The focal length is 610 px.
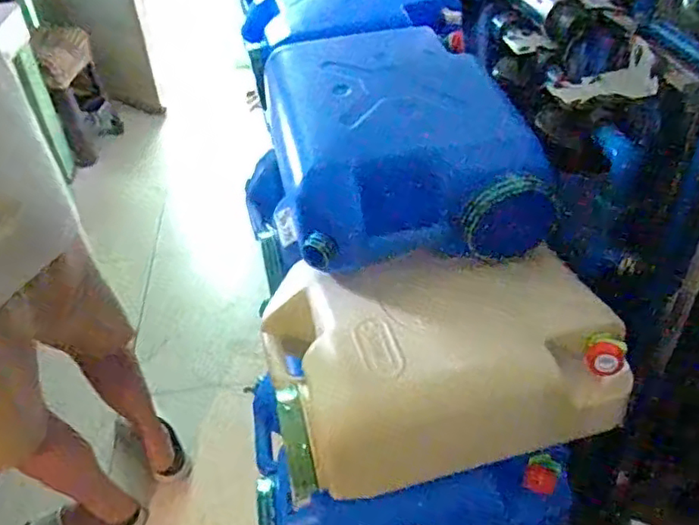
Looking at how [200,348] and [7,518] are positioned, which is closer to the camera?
[7,518]

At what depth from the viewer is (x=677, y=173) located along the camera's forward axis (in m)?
0.716

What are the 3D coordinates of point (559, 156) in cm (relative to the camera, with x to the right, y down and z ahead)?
(27.3, -13.8, 78.8)

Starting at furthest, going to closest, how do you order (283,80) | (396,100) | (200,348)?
(200,348) → (283,80) → (396,100)

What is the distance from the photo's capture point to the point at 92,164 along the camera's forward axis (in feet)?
8.768

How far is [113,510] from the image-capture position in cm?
130.8

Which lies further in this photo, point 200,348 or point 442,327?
point 200,348

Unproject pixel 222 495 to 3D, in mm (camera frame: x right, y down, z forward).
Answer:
(-291, 532, 1387)

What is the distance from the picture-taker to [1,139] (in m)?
0.786

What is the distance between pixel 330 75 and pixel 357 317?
35.6 cm

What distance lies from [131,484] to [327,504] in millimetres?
857

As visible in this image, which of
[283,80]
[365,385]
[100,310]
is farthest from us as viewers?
[100,310]

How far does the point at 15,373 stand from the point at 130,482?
545mm

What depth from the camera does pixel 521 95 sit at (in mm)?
940

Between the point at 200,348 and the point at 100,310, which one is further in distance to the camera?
the point at 200,348

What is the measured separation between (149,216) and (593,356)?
2.444 metres

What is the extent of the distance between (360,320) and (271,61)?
48.5 centimetres

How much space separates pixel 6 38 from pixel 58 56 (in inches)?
14.33

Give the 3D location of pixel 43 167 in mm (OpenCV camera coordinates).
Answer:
(-421, -131, 833)

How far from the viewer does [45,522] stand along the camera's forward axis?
4.169ft

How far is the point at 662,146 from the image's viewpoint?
728mm

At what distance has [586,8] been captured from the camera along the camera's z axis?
33.89 inches

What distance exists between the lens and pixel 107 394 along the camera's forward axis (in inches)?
50.28
